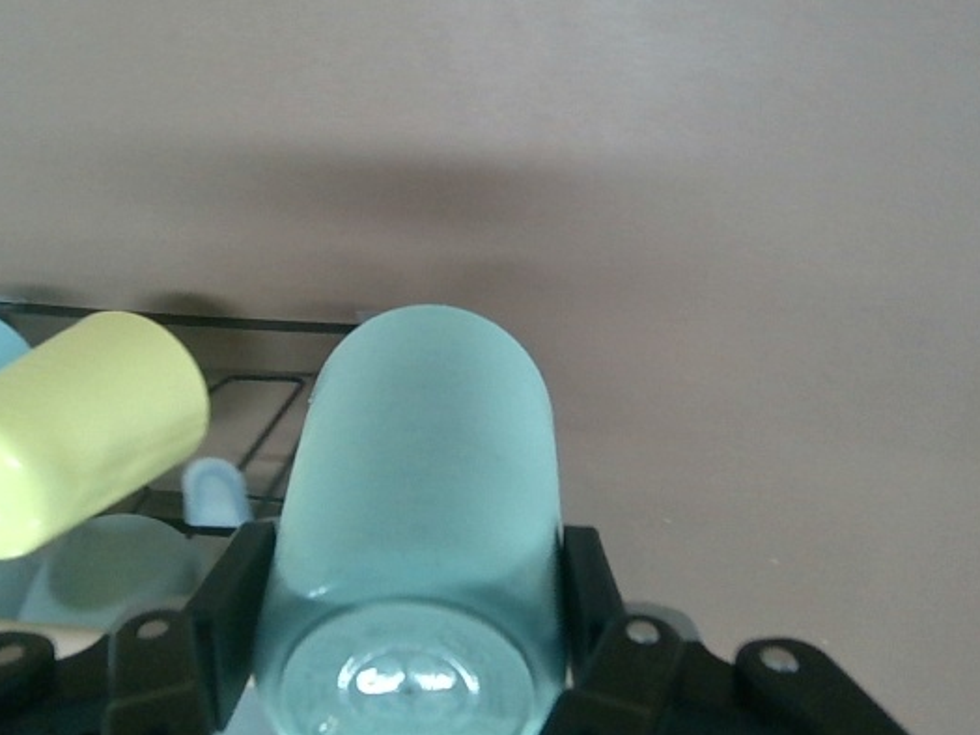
1. After trading the spots of the yellow cup and the bare rack peg, which way would the yellow cup have moved in the picture, right or left?
Right.
2. To drag a cursor across this photo from the bare rack peg to the yellow cup, which way would you move the mouse, right or left?
Left.
